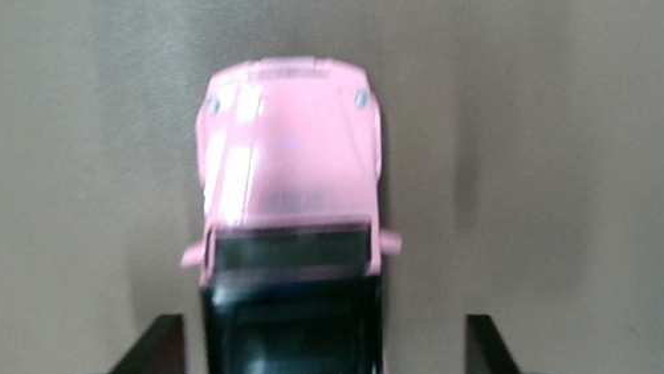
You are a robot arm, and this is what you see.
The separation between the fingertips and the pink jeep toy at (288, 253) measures 43 mm.
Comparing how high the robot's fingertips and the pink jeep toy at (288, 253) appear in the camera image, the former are lower.
